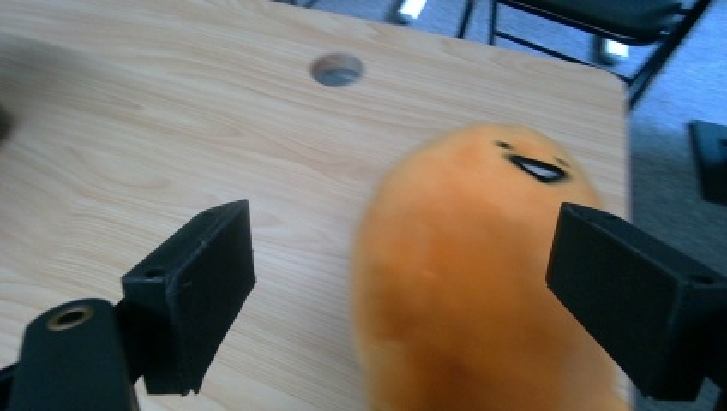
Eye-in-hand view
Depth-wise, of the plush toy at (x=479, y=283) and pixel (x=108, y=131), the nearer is the plush toy at (x=479, y=283).
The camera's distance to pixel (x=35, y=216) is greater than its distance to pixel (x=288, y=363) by 5.4 cm.
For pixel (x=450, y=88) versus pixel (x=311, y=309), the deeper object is pixel (x=450, y=88).
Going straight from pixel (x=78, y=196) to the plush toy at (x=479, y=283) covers 28.5 cm.
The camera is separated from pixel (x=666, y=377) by 6.6 cm.
